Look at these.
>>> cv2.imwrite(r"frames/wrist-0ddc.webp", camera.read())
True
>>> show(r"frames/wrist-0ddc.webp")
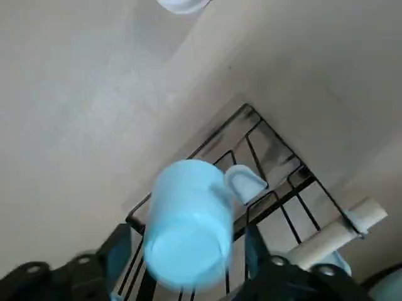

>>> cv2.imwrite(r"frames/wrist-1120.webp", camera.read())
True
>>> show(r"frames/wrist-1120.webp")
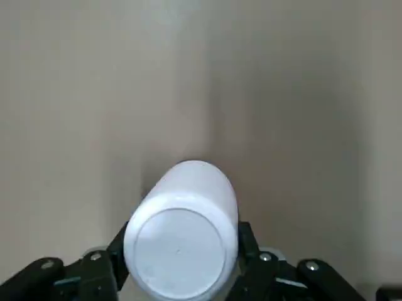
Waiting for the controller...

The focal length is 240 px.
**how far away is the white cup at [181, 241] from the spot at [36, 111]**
About 0.193 metres apart.

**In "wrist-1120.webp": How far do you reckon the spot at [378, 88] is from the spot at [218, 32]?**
roughly 0.147 metres

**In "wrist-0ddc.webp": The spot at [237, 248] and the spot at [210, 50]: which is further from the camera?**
The farther one is the spot at [237, 248].

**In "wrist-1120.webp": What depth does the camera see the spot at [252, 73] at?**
It's 0.213 metres away.

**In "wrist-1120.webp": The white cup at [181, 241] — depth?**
About 0.120 metres from the camera.

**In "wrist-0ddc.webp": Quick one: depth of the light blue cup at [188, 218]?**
The light blue cup at [188, 218] sits about 0.145 metres away.

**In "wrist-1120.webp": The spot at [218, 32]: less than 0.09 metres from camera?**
No

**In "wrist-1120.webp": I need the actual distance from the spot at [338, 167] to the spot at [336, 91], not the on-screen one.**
I'd say 0.066 metres.

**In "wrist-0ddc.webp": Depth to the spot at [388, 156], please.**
Depth: 0.311 metres.

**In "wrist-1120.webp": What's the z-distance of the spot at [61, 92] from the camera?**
Looks like 0.221 metres.

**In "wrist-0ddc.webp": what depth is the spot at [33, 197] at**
It's about 0.338 metres away.

